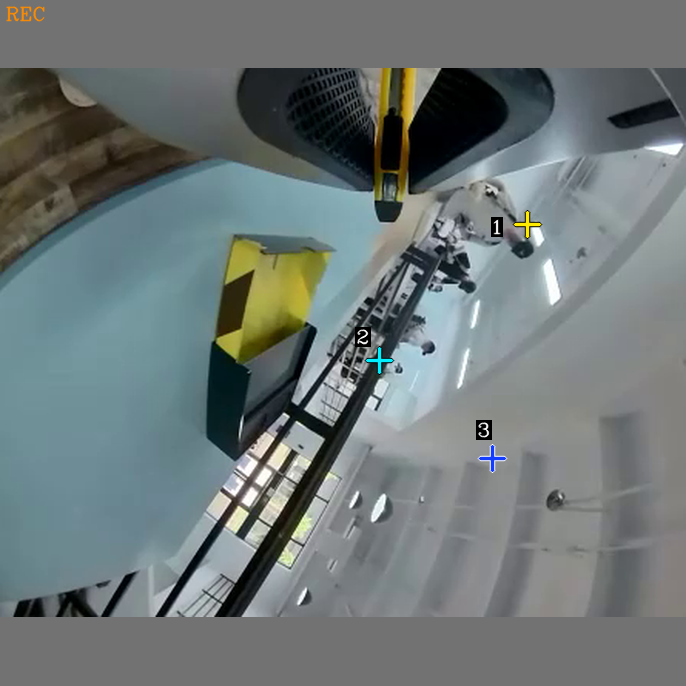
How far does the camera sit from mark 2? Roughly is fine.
around 1.2 m
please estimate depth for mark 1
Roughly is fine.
around 3.8 m
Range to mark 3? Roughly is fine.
around 3.4 m
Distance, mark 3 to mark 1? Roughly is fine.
around 5.1 m
